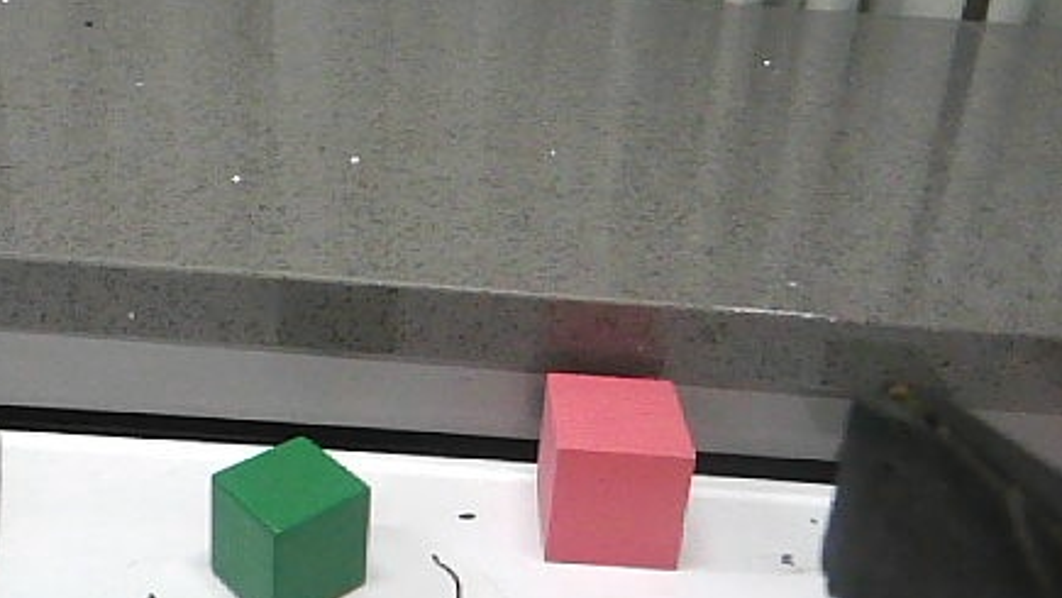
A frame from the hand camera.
1. Let's figure out how wide the pink cube near [616, 455] is. Give it in centimeters. A rough figure will do. Digits only.
6
2. distance camera the green cube near [289, 511]
Give it in centimeters. A rough figure will do. Digits only.
47
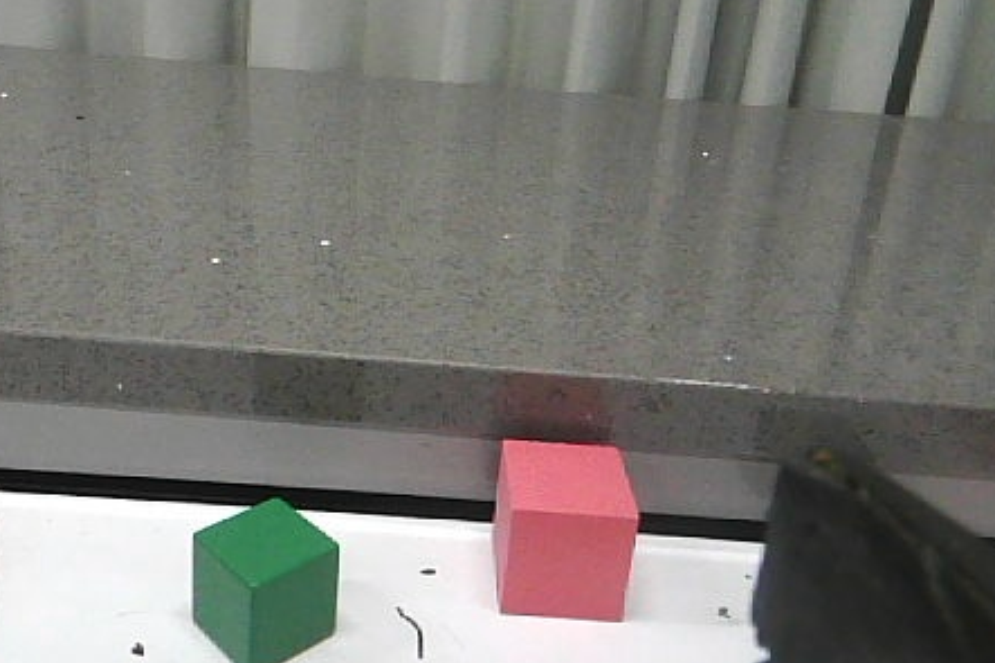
3. Let's figure out how wide the green cube near [261, 567] is. Give it in centimeters. A rough figure will do. Digits only.
7
4. distance camera the green cube near [261, 567]
Give it in centimeters. A rough figure will do. Digits only.
47
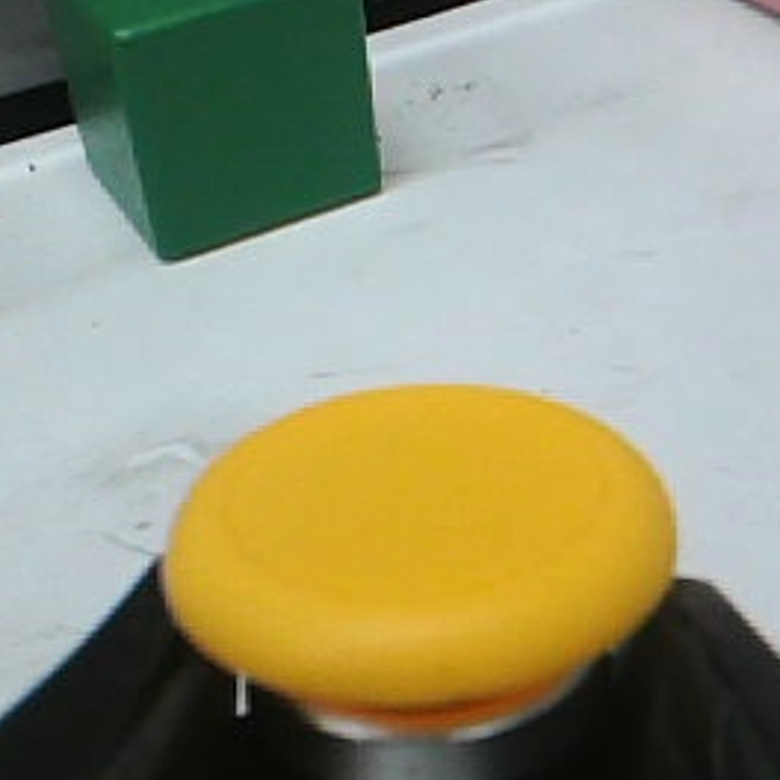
5. Let's figure out how wide the button is. Give it in centimeters. A rough figure will do. Digits only.
4
6. distance camera the green cube
Give it in centimeters. A rough figure will do. Digits only.
26
